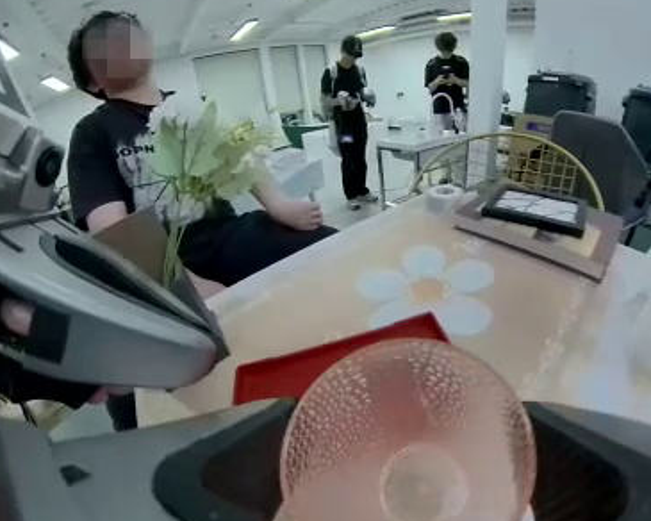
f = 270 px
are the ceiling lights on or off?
on
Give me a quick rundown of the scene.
A translucent pink textured bowl is right in front of the camera, with a red tray behind it on a table that has a big white flower printed on its surface. A person in a black T-shirt sits on the left behind some leafy stems, and two more people in dark clothes stand at the back of a white room. A black-framed item and a yellow wire basket are on the far side of the table.
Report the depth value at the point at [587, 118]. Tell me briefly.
The point at [587, 118] sits about 55.3 centimetres away.
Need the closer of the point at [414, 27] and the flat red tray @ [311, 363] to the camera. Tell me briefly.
The flat red tray @ [311, 363], I think.
